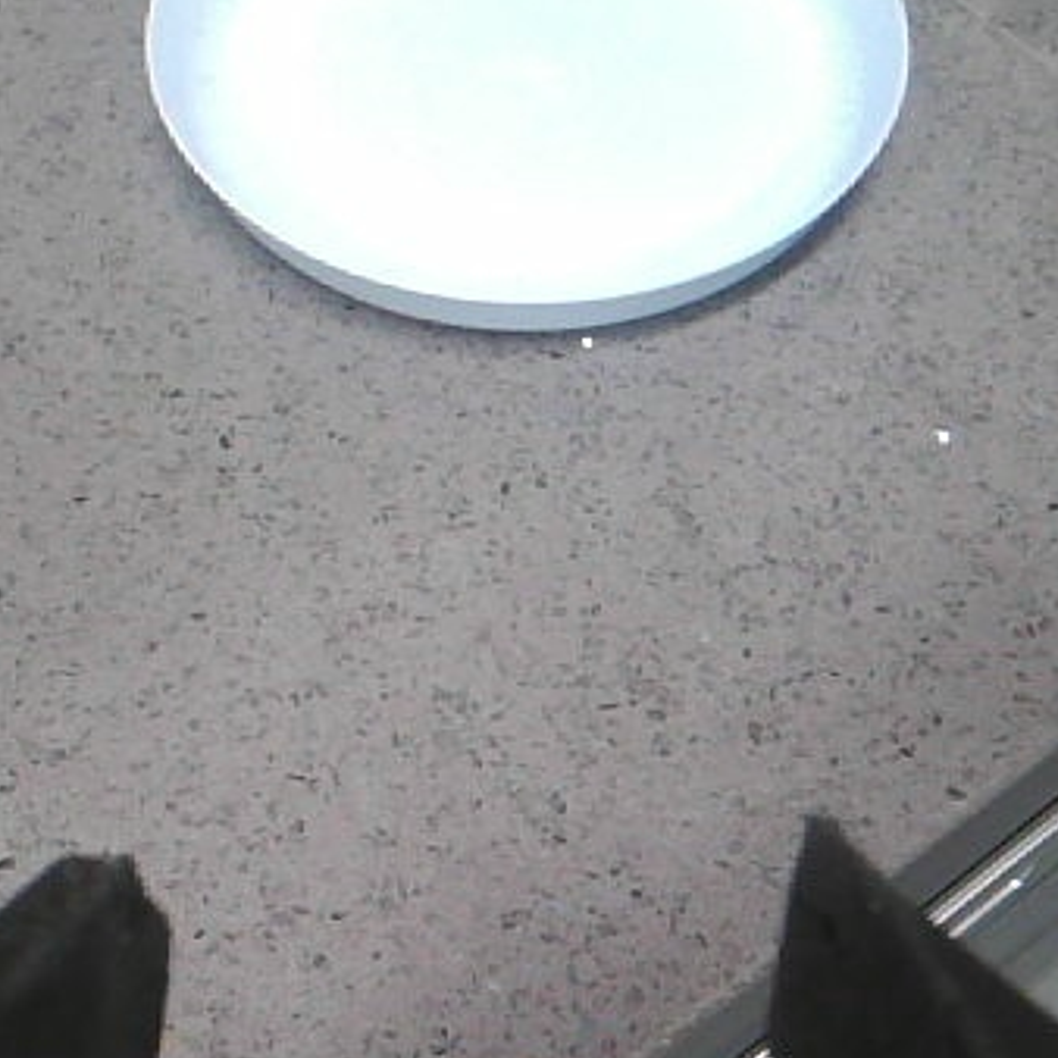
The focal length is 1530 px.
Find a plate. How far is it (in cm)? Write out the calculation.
Pixel: (483, 133)
Edge pixels: (170, 133), (887, 133)
Apparent size = 887 − 170 = 717 px
Real size ≈ 16.7 cm
Depth = focal length × real size ÷ apparent size = 1530 × 16.7 ÷ 717 = 35.6 cm
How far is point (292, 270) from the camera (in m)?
0.359
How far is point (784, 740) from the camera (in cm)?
29.6
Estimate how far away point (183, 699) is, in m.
0.301
